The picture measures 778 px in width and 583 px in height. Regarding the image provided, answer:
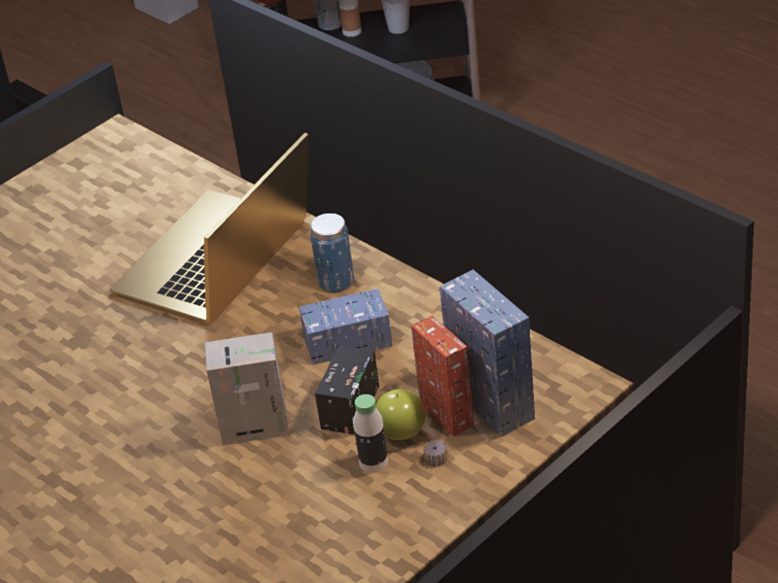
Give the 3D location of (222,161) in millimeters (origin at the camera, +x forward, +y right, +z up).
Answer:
(4529, -424, 330)

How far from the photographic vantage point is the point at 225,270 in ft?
9.85

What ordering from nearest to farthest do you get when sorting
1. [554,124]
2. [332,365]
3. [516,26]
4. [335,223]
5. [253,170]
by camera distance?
1. [332,365]
2. [335,223]
3. [253,170]
4. [554,124]
5. [516,26]

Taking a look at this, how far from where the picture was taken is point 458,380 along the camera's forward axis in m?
2.71

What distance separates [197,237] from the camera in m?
3.21

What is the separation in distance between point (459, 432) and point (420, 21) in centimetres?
195.2

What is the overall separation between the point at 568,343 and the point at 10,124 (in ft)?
3.73

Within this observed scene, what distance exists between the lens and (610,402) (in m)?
2.80

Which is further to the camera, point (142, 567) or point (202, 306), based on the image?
point (202, 306)

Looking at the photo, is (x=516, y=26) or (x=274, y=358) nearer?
(x=274, y=358)

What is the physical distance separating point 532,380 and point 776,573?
0.87 metres

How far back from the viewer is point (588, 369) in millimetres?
2863

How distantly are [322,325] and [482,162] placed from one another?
1.844ft

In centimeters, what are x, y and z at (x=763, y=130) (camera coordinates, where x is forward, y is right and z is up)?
(440.9, 92.7, 39.8)

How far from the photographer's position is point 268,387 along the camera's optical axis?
2.74 m

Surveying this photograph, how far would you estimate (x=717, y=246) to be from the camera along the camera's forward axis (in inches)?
116.41

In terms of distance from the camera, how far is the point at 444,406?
2.75m
